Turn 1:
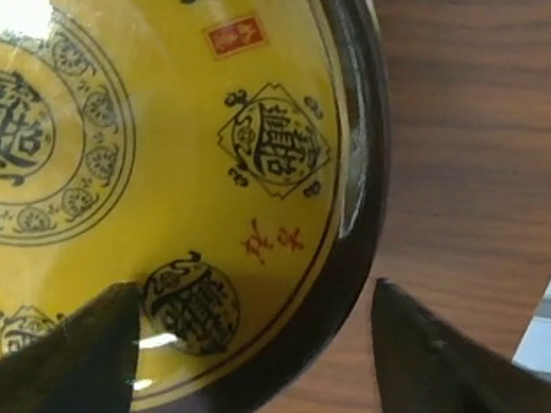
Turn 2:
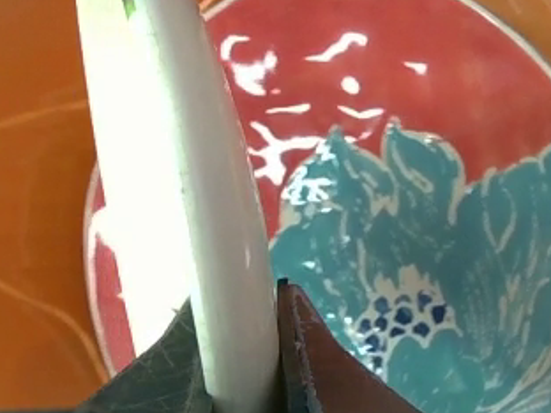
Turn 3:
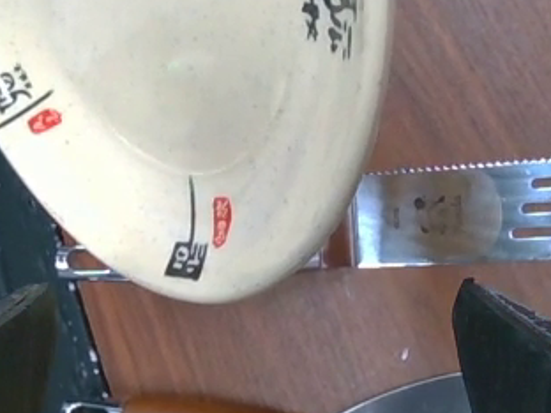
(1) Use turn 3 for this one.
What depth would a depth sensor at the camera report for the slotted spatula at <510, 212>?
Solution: roughly 12.7 inches
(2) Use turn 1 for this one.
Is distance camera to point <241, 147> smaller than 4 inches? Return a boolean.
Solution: false
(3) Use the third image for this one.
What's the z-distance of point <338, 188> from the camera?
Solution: roughly 4.3 inches
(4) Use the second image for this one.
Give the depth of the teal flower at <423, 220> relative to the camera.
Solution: roughly 10.3 inches
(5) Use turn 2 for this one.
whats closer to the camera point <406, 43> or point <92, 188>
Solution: point <406, 43>
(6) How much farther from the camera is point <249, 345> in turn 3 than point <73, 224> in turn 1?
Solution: 8.4 inches
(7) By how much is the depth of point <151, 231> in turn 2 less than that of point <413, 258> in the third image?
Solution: 5.1 inches
